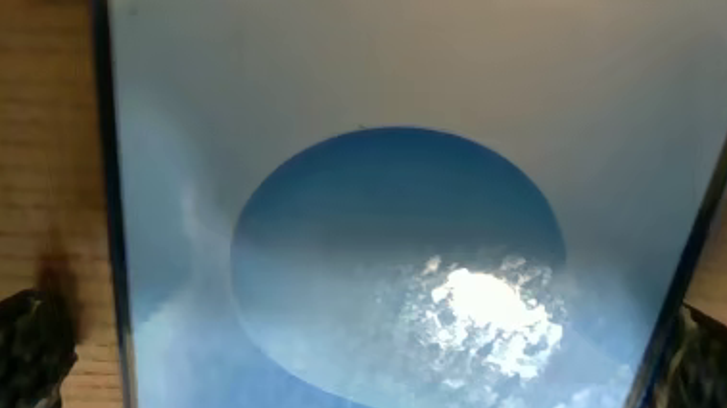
Which direction and how far sideways to align the fingertips with the phone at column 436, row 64? Answer in centimetres. -> Right 1.0 cm
Gripper-frame vertical error to the phone? Answer in centimetres. -> Up 4.6 cm
